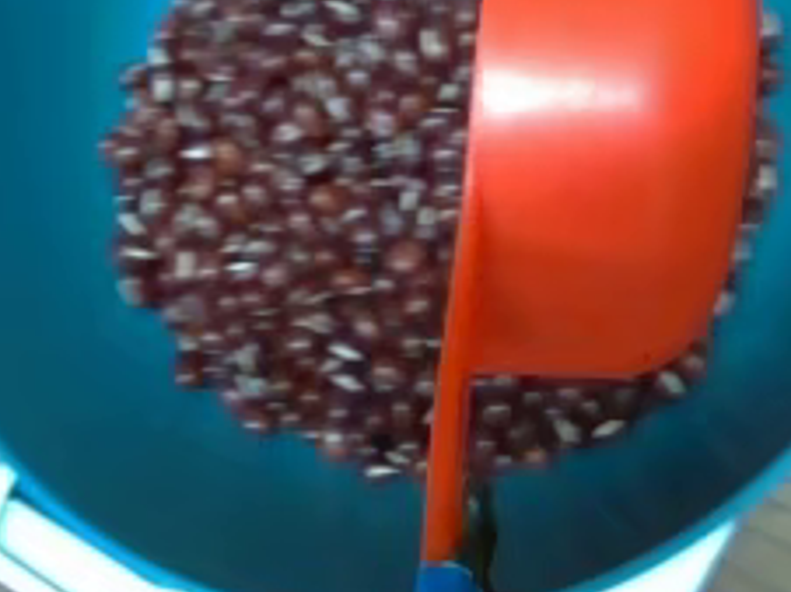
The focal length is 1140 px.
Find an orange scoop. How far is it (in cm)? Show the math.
Location: (610, 113)
Endpoints: (464, 205), (732, 237)
Apparent span = √((732 - 464)² + (237 - 205)²) = 270 px
Actual span ≈ 2.9 cm
Distance from the camera = focal length × actual span / apparent span = 1140 × 2.9 / 270 = 12.2 cm
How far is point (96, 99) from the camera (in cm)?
22.0
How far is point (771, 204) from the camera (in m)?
0.203
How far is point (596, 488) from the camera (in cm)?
18.4
